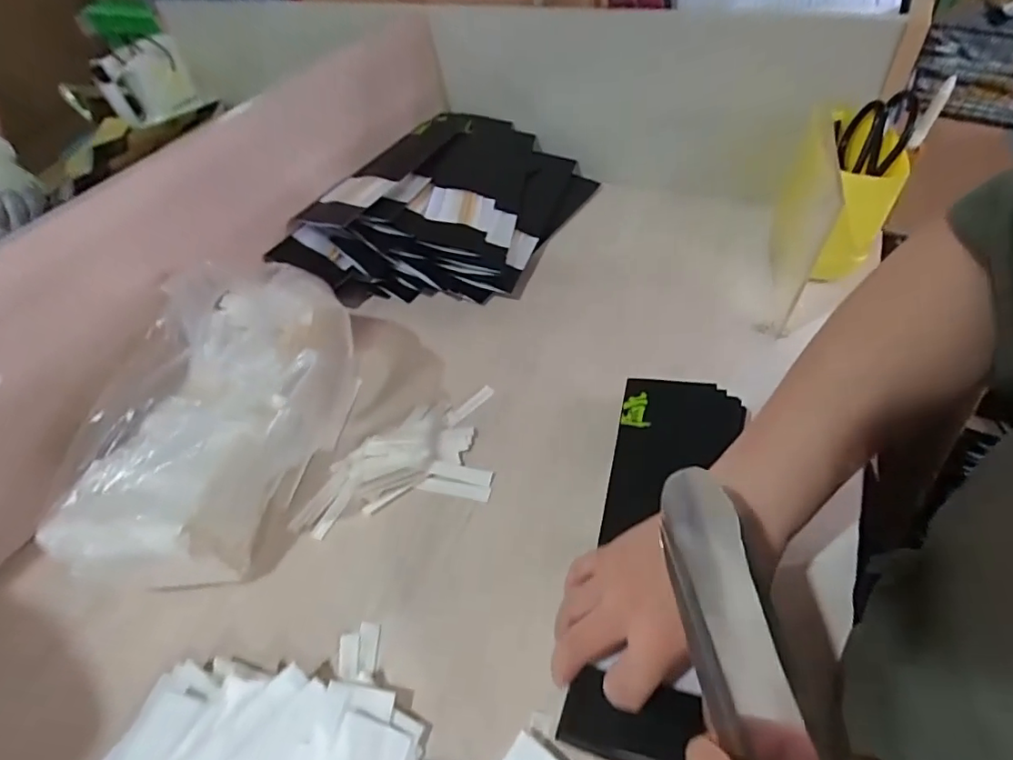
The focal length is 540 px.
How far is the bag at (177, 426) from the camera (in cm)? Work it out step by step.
Edges: (301, 270), (117, 580)
Real size ≈ 31.0 cm
Apparent size = √((301 − 117)² + (580 − 270)²) = 360 px
Depth = focal length × real size / apparent size = 540 × 31.0 / 360 = 46.5 cm
